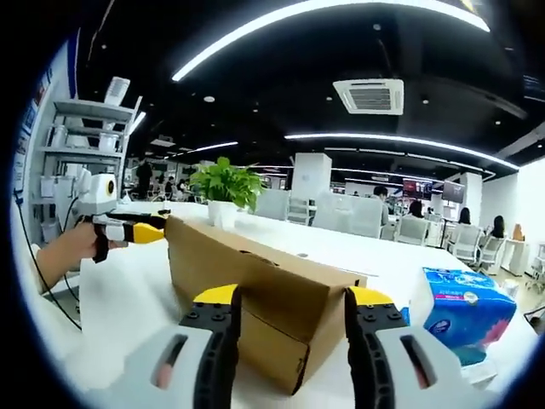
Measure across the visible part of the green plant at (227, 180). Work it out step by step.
True span: about 17.1 cm
Edges: (219, 200), (233, 166)
Apparent span = sqrt((233 - 219)^2 + (200 - 166)^2) = 37 px
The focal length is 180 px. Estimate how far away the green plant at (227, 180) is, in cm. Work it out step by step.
Distance from the camera = focal length * true span / apparent span = 180 * 17.1 / 37 = 83.2 cm
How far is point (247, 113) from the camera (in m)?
3.382
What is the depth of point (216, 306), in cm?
8.3
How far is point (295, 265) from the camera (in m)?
0.126
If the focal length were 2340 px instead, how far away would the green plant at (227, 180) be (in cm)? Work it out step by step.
Distance from the camera = focal length * true span / apparent span = 2340 * 17.1 / 37 = 1081.5 cm
